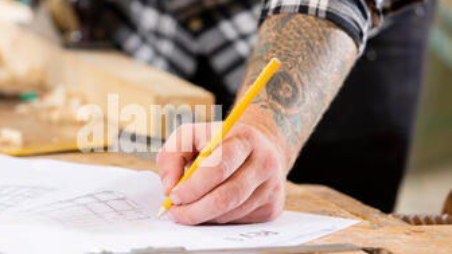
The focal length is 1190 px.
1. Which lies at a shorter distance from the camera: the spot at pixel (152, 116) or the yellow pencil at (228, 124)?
yellow pencil at (228, 124)
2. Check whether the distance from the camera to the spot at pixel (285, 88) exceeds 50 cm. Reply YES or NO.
YES
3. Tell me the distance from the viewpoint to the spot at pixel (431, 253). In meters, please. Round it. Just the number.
0.95
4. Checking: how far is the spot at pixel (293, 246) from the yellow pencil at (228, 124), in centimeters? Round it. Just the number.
12
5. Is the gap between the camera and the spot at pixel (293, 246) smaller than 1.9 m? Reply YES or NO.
YES
